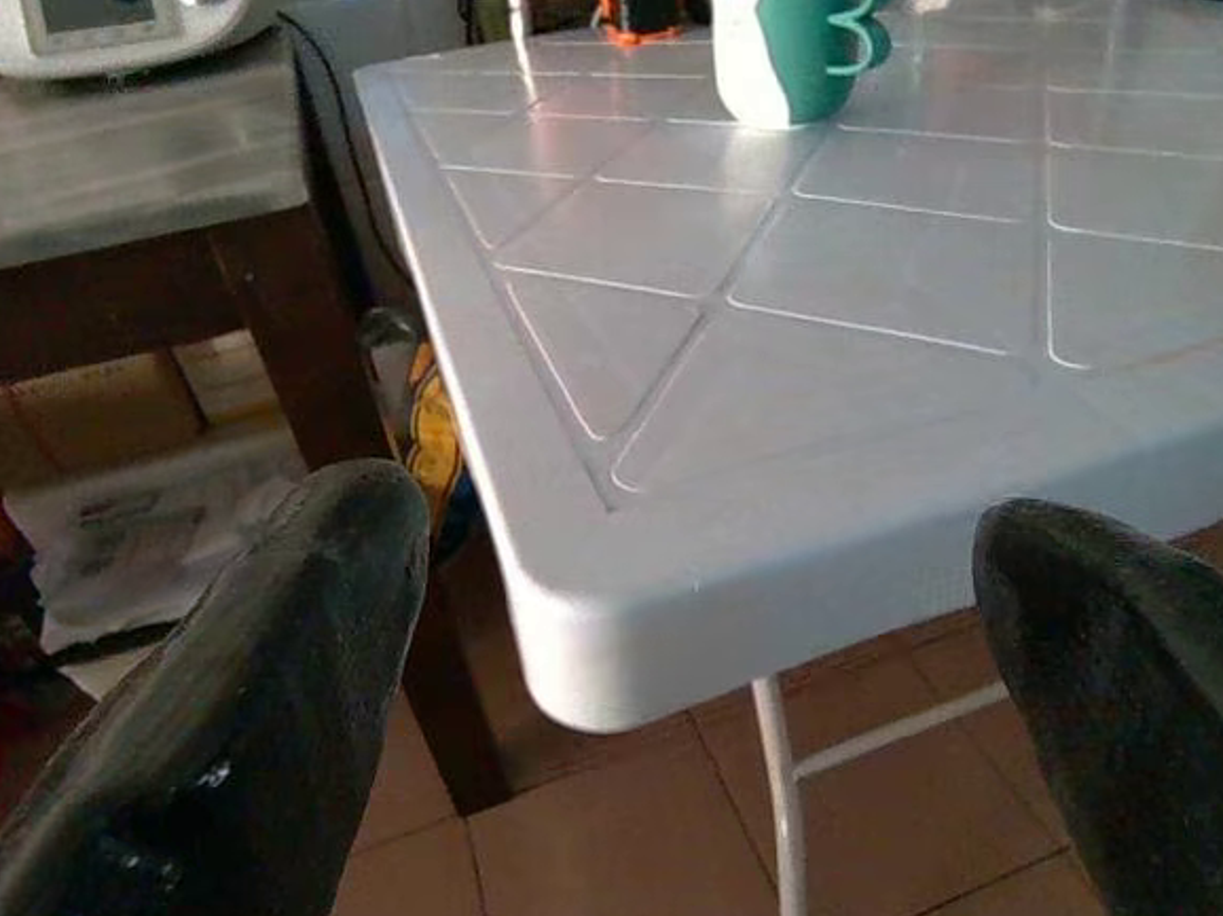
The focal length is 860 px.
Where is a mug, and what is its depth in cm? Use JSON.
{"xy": [798, 32], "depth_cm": 41.4}
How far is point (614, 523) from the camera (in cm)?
20.9
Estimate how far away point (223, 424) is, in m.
1.058
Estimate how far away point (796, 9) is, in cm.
40.7
